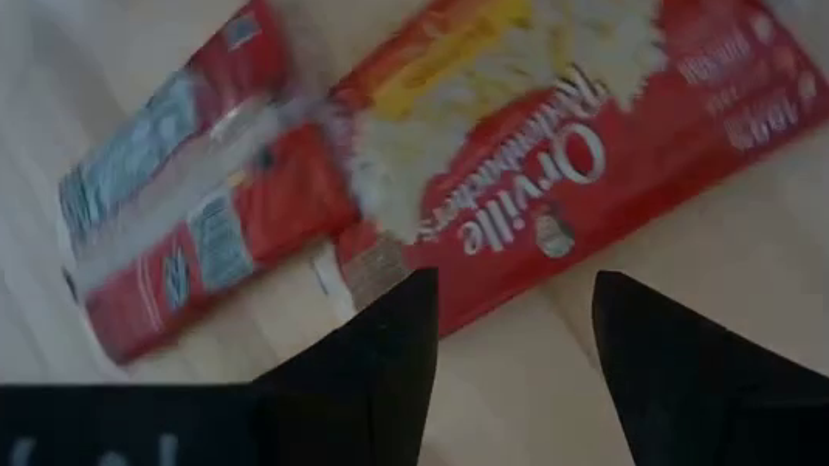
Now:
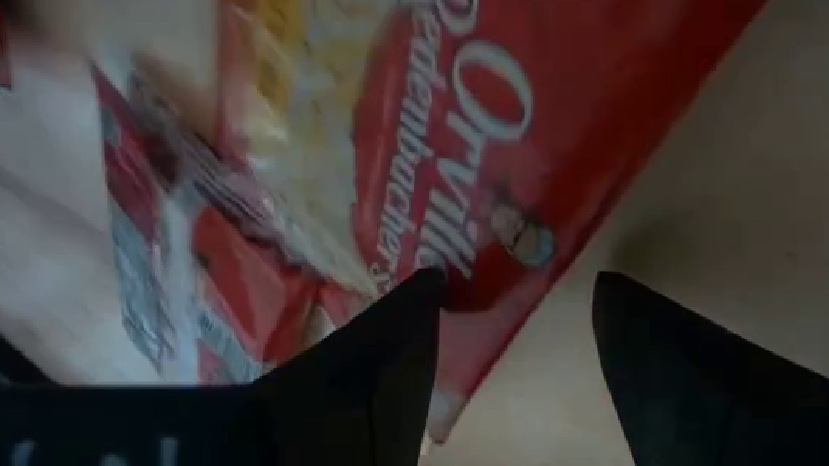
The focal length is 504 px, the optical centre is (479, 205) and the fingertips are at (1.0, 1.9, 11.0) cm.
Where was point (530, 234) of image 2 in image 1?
[559, 238]
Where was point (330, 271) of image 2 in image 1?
[378, 213]
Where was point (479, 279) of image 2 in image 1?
[505, 254]
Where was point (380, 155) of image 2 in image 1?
[479, 155]
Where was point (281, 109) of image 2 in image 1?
[418, 95]
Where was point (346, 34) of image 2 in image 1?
[505, 81]
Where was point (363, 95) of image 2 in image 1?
[491, 117]
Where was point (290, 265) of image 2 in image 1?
[344, 196]
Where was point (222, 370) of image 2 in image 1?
[188, 257]
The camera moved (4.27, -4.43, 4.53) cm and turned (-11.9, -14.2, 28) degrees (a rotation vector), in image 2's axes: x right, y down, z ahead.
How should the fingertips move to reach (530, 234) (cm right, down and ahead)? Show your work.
Match in image 1: (559, 238)
Lens distortion: small
Without the rotation = (559, 238) rotated by (11.9, 14.2, -28) degrees = (673, 57)
Disparity in y = 57 - 234 = -177 px
Pixels from centre = 57 - 205 = -148 px
Depth = (focal length × move down - pixels from centre × move ahead) / disparity = (504 × (-4.43) - (-148) × 4.53) / (-177) = (-2232.72 - (-670.44)) / (-177) = -1562.28 / (-177) = 8.8 cm
Right of the camera = (x - centre x) × depth / focal length = (530 - 479) × 8.8 / 504 = 0.9 cm
Down from the camera = (y - centre y) × depth / focal length = (234 - 205) × 8.8 / 504 = 0.5 cm
From the fingertips = (right, down, depth) - fingertips = (0.9, 0.5, 8.8) - (1.0, 1.9, 11.0) = (-0.1, -1.4, -2.2) cm
Between the fingers? no
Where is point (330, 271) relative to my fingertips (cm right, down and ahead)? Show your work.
Match in image 1: (378, 213)
Lens distortion: small
Without the rotation = (378, 213) rotated by (11.9, 14.2, -28) degrees = (490, 128)
Disparity in x = 490 - 330 = 160 px
Pixels from centre = 490 - 479 = 11 px
Depth = (focal length × move right - pixels from centre × move ahead) / disparity = (504 × 4.27 - 11 × 4.53) / 160 = (2152.08 - 49.83) / 160 = 2102.25 / 160 = 13.1 cm
Right of the camera = (x - centre x) × depth / focal length = (330 - 479) × 13.1 / 504 = -3.9 cm
Down from the camera = (y - centre y) × depth / focal length = (271 - 205) × 13.1 / 504 = 1.7 cm
From the fingertips = (right, down, depth) - fingertips = (-3.9, 1.7, 13.1) - (1.0, 1.9, 11.0) = (-4.9, -0.2, 2.1) cm
Between the fingers? no
